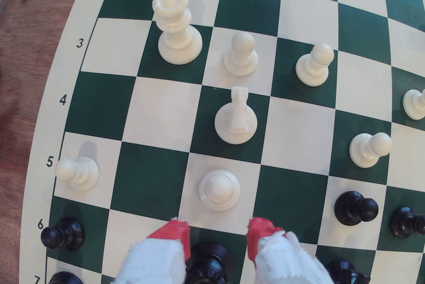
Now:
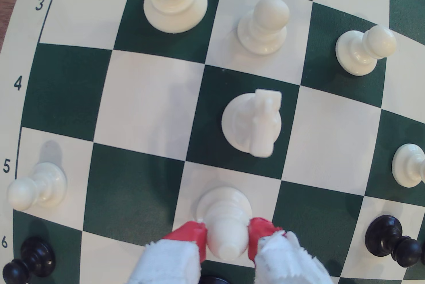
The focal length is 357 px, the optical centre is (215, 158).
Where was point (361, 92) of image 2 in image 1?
[318, 98]
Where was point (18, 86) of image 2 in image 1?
[63, 102]
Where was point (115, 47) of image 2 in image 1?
[138, 75]
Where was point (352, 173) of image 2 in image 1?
[316, 158]
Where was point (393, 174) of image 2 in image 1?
[351, 158]
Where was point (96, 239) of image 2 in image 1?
[121, 215]
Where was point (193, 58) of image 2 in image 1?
[193, 81]
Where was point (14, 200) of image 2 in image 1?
[61, 172]
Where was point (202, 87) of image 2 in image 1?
[200, 100]
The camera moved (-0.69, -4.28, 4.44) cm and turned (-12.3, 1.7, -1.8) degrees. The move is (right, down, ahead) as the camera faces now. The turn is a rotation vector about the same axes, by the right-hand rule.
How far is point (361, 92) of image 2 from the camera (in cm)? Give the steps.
Match in image 1: (318, 98)
Lens distortion: too large to triangulate
Estimated depth ≈ 12.9 cm
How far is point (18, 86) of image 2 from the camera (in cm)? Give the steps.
Match in image 1: (63, 102)
Lens distortion: too large to triangulate
Estimated depth ≈ 12.7 cm
